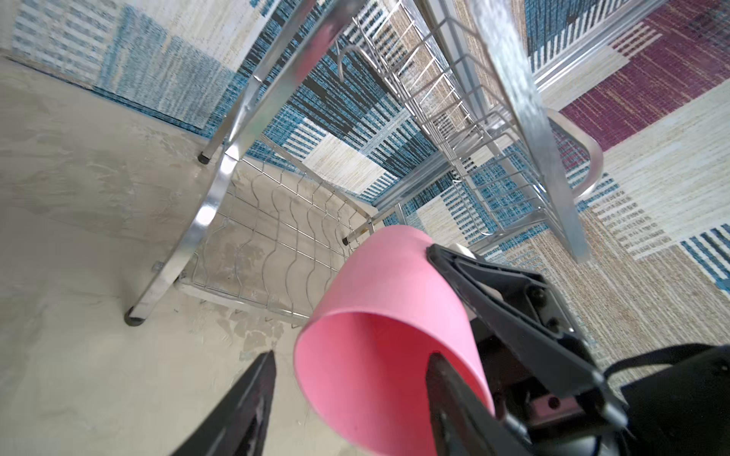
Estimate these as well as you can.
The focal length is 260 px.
**Question:** which is nearer, point (275,121) or point (177,312)
**Answer:** point (177,312)

**Question:** Calculate the distance from point (449,133) to point (177,312). Round it. Spell it out.
**Answer:** seventy-one centimetres

**Question:** Compute the depth of point (449,133) in camera coordinates. Round it. Spell it out.
**Answer:** seventy-one centimetres

**Question:** Judging by depth only, is point (208,219) nearer to the viewer than point (645,135)?
**Answer:** yes

